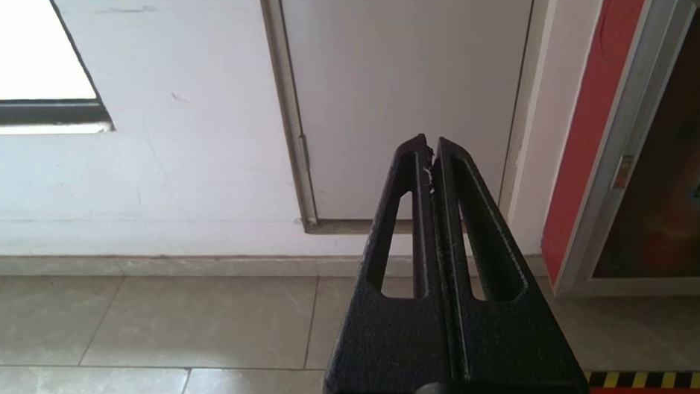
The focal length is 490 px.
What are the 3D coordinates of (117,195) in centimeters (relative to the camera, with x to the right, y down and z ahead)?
(-63.2, -0.5, 139.2)

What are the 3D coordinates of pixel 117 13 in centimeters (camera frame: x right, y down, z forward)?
(-46.8, -37.2, 101.0)

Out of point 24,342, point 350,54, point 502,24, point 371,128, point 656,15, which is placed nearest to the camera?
point 656,15

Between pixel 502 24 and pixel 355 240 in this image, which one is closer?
pixel 502 24

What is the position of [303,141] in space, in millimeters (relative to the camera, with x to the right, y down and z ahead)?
(-111, -140, 1226)

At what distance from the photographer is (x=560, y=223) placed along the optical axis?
3.763 feet

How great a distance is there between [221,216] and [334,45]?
2.051ft

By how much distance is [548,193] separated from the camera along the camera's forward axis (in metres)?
1.22

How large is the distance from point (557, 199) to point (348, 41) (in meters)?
0.63

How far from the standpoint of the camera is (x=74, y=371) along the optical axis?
1.39 m

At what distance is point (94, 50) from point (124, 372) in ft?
2.75

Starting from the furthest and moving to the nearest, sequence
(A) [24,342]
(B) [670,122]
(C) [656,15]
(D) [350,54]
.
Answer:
(A) [24,342] > (D) [350,54] > (B) [670,122] > (C) [656,15]

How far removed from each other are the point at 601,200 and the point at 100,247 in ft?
4.64

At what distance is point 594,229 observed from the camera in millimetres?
1039

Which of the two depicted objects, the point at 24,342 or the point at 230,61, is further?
the point at 24,342

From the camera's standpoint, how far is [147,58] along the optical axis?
1.08 metres

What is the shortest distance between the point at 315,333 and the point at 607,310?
814 millimetres

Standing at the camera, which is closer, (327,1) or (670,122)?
(670,122)

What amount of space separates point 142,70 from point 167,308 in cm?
73.0

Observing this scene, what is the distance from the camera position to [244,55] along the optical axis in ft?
3.43

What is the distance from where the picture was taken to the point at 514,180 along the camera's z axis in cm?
122.3

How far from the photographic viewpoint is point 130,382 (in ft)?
4.43

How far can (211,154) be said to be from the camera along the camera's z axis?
4.109ft
